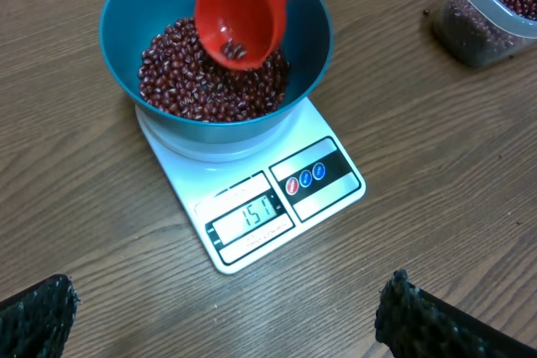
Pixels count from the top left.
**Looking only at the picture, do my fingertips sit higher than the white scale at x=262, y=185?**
No.

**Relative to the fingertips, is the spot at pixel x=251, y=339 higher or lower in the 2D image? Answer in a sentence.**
In the 2D image, the spot at pixel x=251, y=339 appears lower than the fingertips.

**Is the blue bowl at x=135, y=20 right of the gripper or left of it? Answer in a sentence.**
Horizontally, the blue bowl at x=135, y=20 is offset from the gripper to the left.

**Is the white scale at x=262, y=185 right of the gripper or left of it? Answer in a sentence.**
Horizontally, the white scale at x=262, y=185 is offset from the gripper to the right.

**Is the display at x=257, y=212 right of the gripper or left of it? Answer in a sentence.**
Horizontally, the display at x=257, y=212 is offset from the gripper to the right.

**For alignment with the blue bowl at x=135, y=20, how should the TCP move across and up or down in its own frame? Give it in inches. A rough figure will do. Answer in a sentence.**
To line the gripper up with the blue bowl at x=135, y=20 in its own frame, it should move 3in to the left and 3in up.

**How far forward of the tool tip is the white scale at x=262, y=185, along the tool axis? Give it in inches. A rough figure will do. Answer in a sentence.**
Depth-wise, along the approach, the white scale at x=262, y=185 lies in front of the fingers by 7in.

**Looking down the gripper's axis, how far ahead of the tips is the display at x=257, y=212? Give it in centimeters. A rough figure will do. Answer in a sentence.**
The remaining forward travel before the fingers are even with the display at x=257, y=212 is 16cm.

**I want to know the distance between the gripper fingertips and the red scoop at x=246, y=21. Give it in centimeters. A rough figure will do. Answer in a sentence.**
The distance separating the red scoop at x=246, y=21 from the fingertips is 19cm.

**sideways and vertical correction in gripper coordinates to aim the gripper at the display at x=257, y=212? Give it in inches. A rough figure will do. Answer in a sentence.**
Aligning the claw with the display at x=257, y=212 in the tool frame takes 1in to the right and 3in down.

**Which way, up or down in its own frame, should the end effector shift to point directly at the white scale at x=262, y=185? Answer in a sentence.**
For pointing at the white scale at x=262, y=185, the required vertical shift in the tool frame is down.

